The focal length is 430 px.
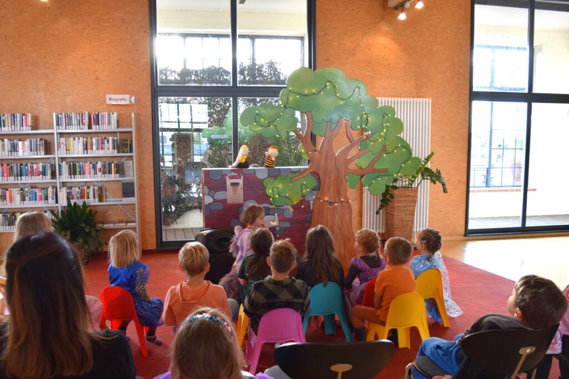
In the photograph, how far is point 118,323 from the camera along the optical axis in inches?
116

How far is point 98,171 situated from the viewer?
5.71 m

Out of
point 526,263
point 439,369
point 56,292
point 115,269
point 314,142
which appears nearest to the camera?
point 56,292

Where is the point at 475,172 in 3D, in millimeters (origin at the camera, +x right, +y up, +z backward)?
(3132, 273, -7094)

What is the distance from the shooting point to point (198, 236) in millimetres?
4336

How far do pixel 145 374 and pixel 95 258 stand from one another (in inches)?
134

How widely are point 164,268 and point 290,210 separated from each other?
5.57 ft

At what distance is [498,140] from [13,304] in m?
7.40

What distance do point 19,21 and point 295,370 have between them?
235 inches

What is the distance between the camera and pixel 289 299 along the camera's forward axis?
94.3 inches

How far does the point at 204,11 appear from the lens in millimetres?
6113

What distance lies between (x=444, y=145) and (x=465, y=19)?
77.3 inches

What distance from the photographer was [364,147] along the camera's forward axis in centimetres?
410

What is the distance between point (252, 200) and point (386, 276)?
8.70 feet

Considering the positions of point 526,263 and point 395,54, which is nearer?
point 526,263

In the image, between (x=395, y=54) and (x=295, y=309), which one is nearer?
(x=295, y=309)

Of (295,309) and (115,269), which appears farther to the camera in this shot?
(115,269)

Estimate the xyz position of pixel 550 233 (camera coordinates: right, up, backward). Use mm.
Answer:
(4518, -746, -7367)

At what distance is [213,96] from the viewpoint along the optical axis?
6.19 m

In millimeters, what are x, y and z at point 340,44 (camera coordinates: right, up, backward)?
(822, 2143, -6383)

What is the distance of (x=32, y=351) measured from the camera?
1158mm

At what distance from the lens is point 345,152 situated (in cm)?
411

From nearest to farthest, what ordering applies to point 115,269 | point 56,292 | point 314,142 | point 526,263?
point 56,292 → point 115,269 → point 526,263 → point 314,142
